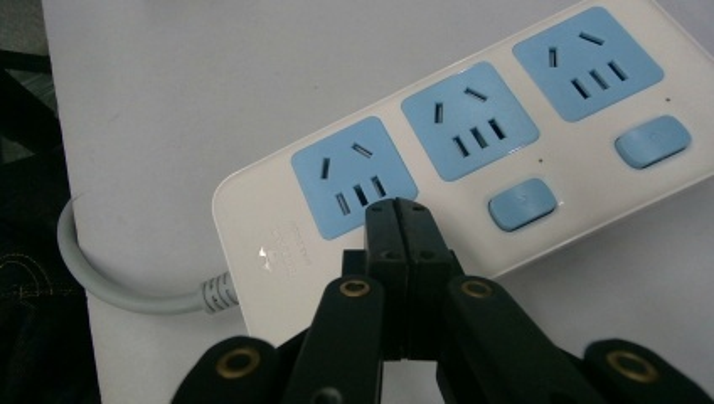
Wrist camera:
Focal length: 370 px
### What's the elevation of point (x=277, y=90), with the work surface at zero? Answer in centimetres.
approximately 0.0 cm

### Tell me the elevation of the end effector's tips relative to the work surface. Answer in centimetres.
approximately 3.2 cm

